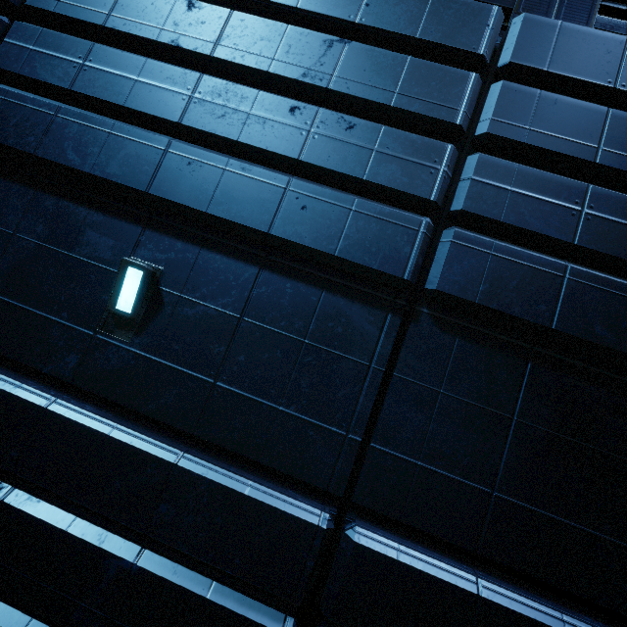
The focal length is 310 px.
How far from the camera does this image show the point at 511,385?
3213mm

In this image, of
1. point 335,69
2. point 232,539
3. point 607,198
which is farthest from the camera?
point 335,69

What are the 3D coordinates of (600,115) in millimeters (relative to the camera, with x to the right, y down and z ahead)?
(3105, -2149, 3396)

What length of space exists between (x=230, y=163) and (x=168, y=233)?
1092 millimetres

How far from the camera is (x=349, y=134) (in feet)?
11.5

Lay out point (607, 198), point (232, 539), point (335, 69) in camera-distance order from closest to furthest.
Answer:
point (232, 539) < point (607, 198) < point (335, 69)

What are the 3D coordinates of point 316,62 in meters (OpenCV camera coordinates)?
(0.04, -2.96, 3.69)

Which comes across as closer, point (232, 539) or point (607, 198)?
point (232, 539)

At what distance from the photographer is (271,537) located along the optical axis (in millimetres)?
2912

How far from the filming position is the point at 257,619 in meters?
2.82

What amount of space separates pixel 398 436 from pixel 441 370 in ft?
2.66

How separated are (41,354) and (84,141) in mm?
2510

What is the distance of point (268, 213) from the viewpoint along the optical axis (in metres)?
3.42

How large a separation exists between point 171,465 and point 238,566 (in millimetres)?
1106

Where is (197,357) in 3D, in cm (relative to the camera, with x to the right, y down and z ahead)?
(-127, 48, 343)

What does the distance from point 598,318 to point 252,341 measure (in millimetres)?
3478

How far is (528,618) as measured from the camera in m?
2.71

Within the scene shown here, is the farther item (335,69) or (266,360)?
(335,69)

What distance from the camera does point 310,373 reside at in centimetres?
334

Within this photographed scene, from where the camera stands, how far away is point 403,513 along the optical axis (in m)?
3.08

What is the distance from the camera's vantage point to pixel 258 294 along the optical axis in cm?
350

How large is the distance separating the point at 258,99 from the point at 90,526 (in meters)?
4.87

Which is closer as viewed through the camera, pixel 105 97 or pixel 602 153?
pixel 602 153
